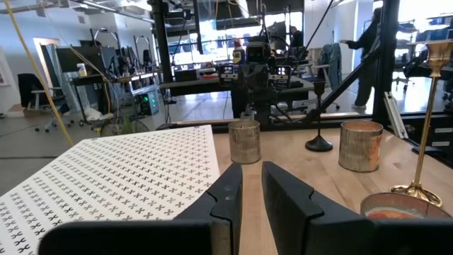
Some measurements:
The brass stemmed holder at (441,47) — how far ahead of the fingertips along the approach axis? 8.5 in
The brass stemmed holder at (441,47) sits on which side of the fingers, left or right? right
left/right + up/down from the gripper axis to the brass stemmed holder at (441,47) right by 10.4 in, up by 2.2 in
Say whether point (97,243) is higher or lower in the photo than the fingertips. lower
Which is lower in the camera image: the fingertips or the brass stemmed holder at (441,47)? the fingertips
